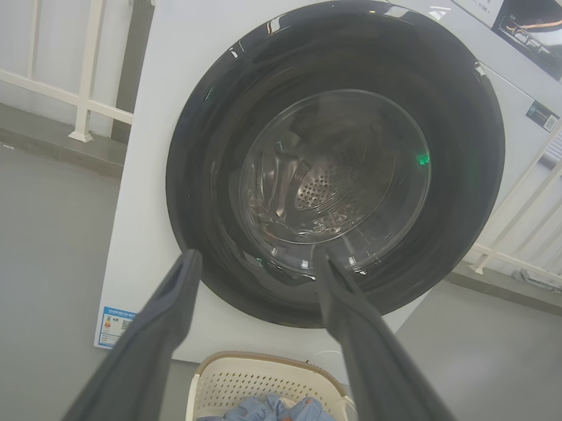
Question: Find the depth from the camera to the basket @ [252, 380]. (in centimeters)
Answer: 54 cm

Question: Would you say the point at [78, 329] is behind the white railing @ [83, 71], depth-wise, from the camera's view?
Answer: no

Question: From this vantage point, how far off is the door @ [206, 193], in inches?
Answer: 16 in

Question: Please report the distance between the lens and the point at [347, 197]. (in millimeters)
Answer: 504 mm

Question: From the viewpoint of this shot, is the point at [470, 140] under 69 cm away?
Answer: yes

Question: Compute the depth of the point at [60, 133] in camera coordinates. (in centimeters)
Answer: 118 cm

